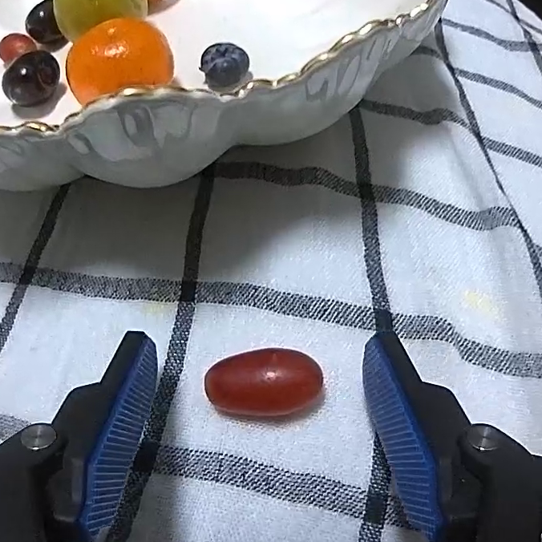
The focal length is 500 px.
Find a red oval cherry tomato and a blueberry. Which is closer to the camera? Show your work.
Red oval cherry tomato: at (263, 382), depth ≈ 11.8 cm
Blueberry: at (225, 63), depth ≈ 20.3 cm
Compare the depths: 11.8 < 20.3
Answer: red oval cherry tomato
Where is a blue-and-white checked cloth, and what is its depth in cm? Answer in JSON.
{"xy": [454, 266], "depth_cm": 14.8}
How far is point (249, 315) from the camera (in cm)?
14.5
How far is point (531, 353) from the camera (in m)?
0.120
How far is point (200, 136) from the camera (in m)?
0.126
